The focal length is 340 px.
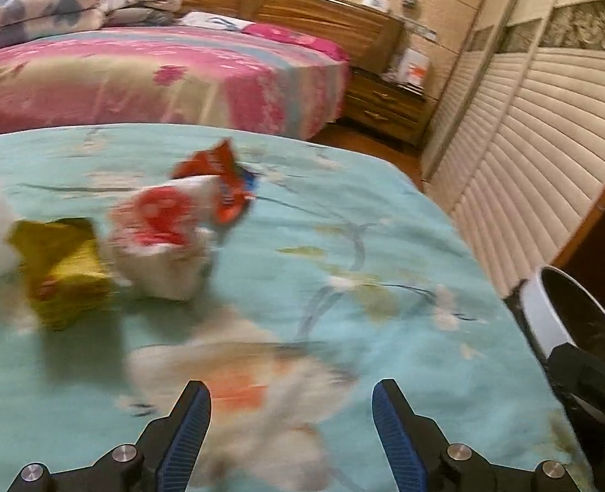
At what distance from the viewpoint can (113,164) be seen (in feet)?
0.950

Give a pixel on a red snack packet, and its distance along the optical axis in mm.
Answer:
(226,180), 269 mm

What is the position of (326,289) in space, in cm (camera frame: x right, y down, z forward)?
(1.7, 3.0, 23.5)

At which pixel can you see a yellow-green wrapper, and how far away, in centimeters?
(64,264), 15.2 centimeters

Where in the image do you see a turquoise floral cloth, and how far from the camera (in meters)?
[342,231], 0.295 meters

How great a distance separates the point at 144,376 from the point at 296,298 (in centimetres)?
10.7

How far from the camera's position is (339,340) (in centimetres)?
20.5

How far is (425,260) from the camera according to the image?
0.303 meters

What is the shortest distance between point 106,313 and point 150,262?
1.60 inches

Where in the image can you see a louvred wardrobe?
(534,116)

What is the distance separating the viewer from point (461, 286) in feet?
0.952

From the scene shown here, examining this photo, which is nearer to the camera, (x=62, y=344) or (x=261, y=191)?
(x=62, y=344)

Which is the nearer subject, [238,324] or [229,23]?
[238,324]

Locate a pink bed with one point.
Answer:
[133, 72]

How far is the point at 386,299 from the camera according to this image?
9.67 inches

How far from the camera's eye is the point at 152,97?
1.919 feet

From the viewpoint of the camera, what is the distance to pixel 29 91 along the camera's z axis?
594mm

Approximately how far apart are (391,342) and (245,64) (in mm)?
734

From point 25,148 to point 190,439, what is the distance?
0.376m

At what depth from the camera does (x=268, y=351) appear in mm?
183

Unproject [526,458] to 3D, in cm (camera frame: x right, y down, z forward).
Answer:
(15.0, 13.1, 16.0)

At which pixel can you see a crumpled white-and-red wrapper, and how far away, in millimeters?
(163,242), 176 millimeters

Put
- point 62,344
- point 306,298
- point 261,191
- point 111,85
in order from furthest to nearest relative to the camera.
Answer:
point 111,85 > point 261,191 > point 306,298 > point 62,344
